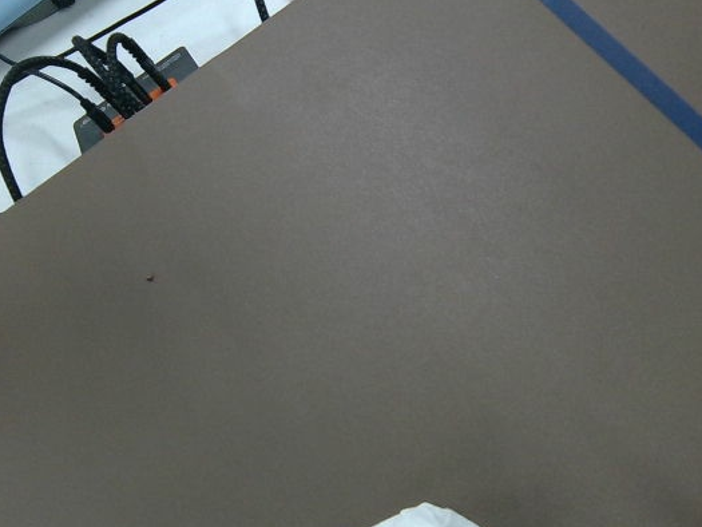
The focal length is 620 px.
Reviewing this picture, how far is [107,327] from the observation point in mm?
273

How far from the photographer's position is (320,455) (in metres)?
0.233

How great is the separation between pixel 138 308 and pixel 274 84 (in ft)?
0.397

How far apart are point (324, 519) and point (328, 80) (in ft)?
0.625

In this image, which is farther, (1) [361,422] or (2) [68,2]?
(2) [68,2]

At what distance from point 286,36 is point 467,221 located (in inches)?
5.26

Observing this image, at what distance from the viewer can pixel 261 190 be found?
0.279 meters

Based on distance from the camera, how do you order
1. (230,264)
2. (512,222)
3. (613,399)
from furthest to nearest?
(230,264), (512,222), (613,399)

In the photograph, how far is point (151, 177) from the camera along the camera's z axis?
0.969 feet

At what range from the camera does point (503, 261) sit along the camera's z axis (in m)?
0.241

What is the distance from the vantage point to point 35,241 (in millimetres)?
298

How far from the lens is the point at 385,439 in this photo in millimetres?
229

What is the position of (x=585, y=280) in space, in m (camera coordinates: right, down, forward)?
(0.089, 0.006, 0.231)

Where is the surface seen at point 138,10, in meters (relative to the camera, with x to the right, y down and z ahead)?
(-0.157, -0.187, 0.468)

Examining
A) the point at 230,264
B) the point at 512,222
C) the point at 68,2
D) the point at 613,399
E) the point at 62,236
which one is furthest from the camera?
the point at 68,2

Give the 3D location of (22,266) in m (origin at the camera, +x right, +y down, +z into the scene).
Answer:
(-0.154, 0.002, 0.295)

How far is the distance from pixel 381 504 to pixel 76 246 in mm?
182

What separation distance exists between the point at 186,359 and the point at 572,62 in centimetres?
20.6

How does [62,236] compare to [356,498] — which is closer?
[356,498]

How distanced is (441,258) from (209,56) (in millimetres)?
269

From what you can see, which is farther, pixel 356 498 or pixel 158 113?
pixel 158 113

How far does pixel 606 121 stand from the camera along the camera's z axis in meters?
0.251

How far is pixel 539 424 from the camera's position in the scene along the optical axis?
217 mm
